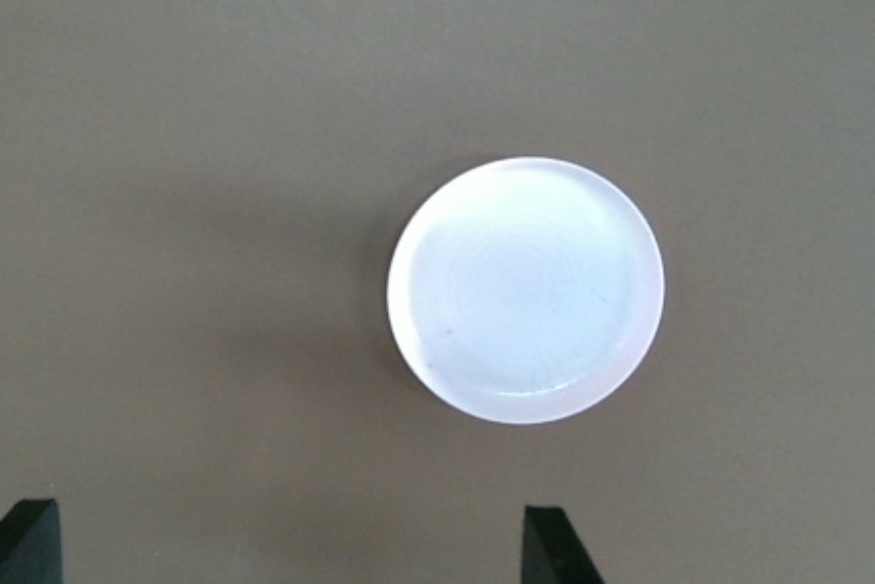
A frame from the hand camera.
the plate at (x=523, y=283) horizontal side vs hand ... right
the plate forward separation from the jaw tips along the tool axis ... 0.376 m
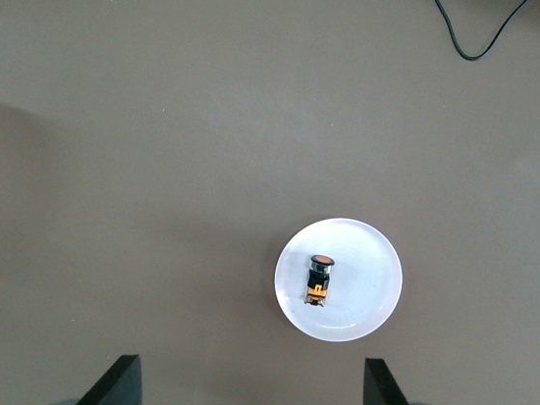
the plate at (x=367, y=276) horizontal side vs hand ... right
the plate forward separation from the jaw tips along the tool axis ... 0.393 m
